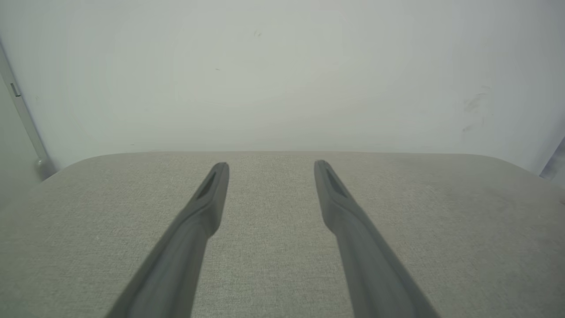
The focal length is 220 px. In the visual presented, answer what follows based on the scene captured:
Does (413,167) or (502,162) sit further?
(502,162)

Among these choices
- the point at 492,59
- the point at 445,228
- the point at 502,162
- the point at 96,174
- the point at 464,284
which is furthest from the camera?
the point at 492,59

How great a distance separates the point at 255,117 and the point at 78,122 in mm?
521

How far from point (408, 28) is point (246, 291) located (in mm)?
727

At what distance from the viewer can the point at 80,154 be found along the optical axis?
2.143 feet

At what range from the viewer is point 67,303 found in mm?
184

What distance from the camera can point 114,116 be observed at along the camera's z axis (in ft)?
2.006

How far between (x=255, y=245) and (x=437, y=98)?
74.8 centimetres

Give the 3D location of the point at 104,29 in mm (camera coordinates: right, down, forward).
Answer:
(-442, -304, 514)

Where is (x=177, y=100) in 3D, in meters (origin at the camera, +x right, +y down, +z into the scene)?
(-0.298, -0.145, 0.609)

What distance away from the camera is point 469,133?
764mm

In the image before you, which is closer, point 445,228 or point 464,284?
point 464,284

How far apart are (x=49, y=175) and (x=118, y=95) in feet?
1.229

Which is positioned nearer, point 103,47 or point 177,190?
point 177,190

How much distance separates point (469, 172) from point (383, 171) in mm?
204

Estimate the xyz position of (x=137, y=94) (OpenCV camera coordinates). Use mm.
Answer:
(-405, -160, 591)

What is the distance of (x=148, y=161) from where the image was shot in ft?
1.416

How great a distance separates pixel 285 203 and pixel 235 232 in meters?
0.087

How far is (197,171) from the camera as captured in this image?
0.397 m

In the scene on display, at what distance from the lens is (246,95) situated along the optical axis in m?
0.620

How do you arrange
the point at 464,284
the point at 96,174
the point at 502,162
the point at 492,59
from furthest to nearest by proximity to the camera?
1. the point at 492,59
2. the point at 502,162
3. the point at 96,174
4. the point at 464,284

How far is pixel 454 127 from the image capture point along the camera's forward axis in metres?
0.748

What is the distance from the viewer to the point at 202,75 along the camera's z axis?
0.586 m
